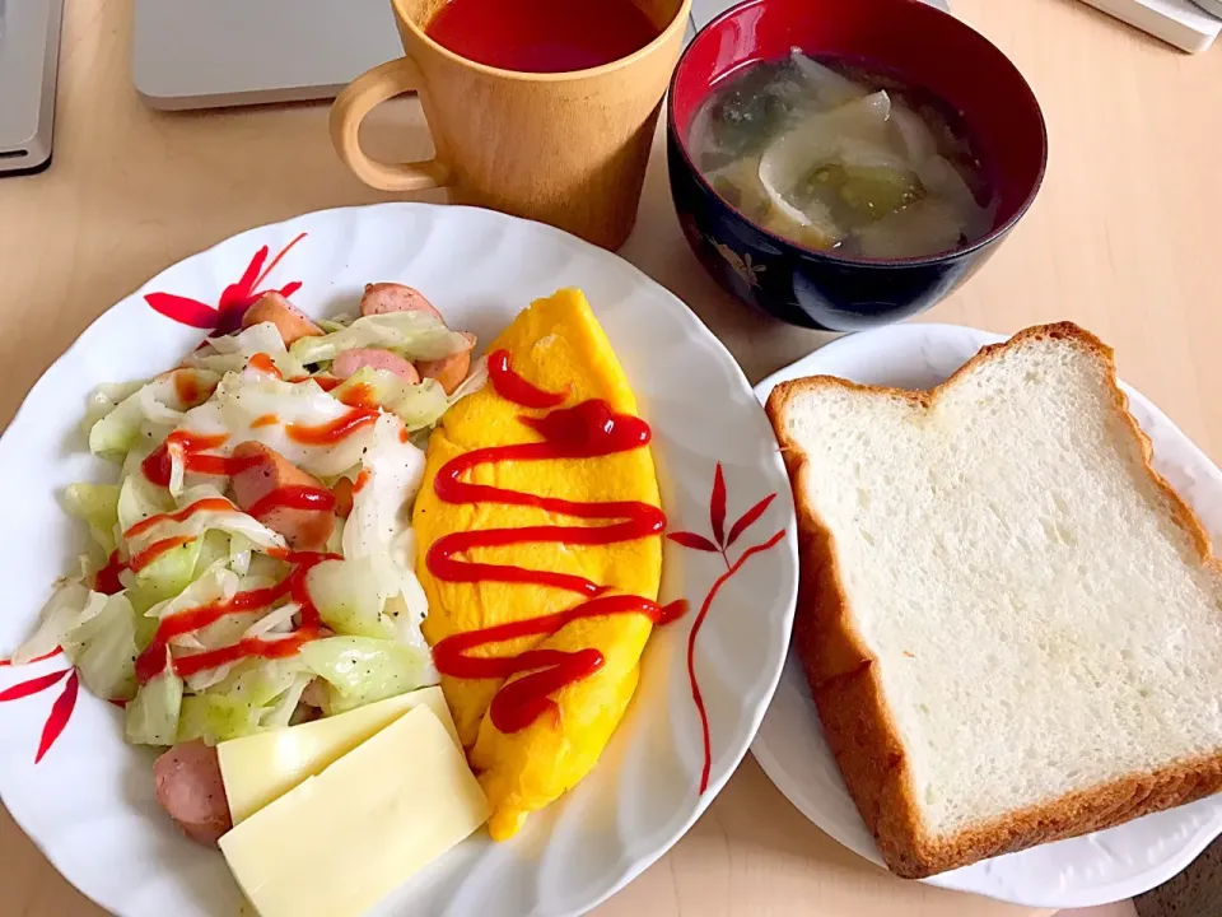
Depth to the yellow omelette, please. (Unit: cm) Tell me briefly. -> The depth of the yellow omelette is 50.4 cm.
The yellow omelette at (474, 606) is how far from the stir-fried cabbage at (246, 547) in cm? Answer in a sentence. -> The segment joining the stir-fried cabbage at (246, 547) and the yellow omelette at (474, 606) has a length of 7.5 cm.
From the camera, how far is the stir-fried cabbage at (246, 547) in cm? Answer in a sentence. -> From the viewpoint of this photo, the stir-fried cabbage at (246, 547) is 50.2 cm away.
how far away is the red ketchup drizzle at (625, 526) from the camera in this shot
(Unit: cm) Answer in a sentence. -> The estimated depth of the red ketchup drizzle at (625, 526) from the camera is 51.1 cm.
